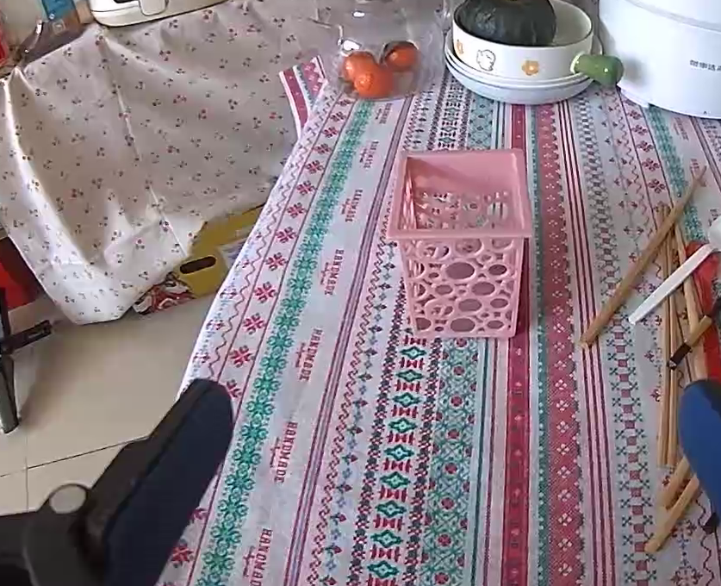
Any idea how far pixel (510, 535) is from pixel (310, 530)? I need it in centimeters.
11 cm

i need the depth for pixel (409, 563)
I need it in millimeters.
253 mm

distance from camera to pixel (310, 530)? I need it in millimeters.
273 mm

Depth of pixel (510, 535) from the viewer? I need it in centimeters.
25 cm

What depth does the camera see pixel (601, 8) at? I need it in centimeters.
46 cm

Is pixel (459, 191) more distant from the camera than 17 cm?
yes

